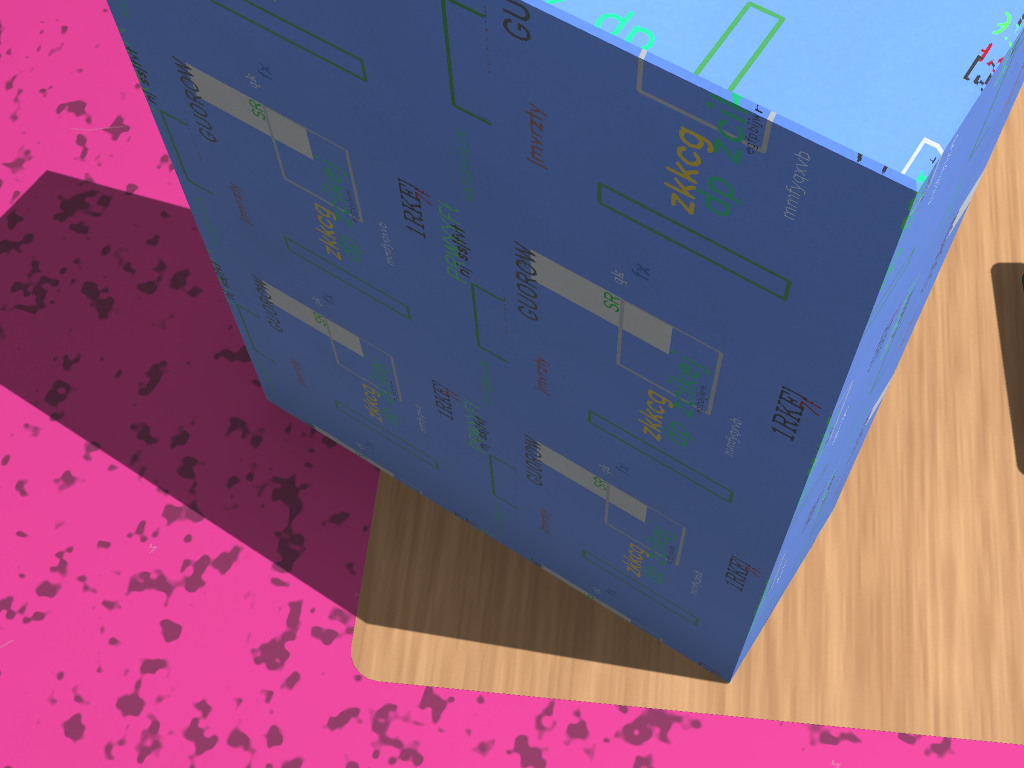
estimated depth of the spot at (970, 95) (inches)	6.8
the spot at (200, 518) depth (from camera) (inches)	14.8
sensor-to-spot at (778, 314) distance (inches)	8.1
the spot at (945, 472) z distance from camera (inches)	14.8
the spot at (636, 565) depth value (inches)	12.7
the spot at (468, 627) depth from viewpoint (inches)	14.2
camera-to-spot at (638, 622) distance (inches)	14.0
